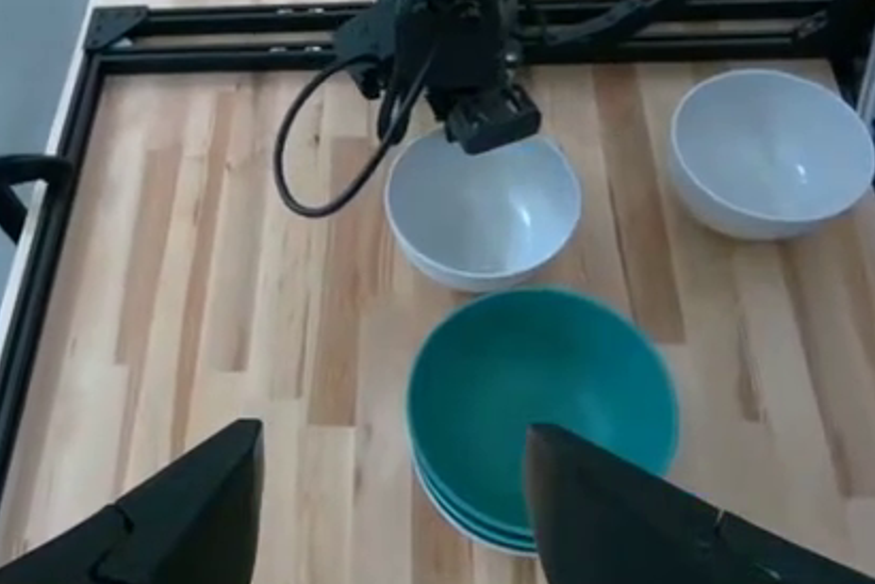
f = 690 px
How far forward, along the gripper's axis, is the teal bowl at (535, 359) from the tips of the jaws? 329 mm
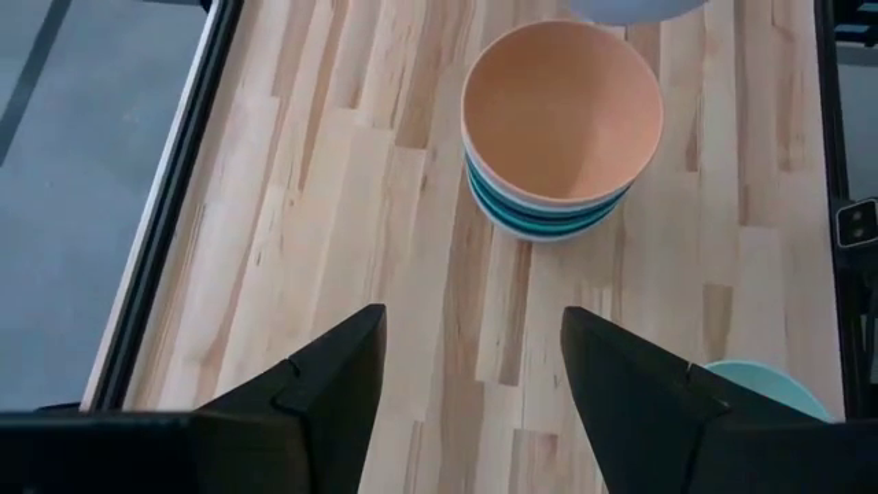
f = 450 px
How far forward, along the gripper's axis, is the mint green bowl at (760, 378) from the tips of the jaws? 216 mm
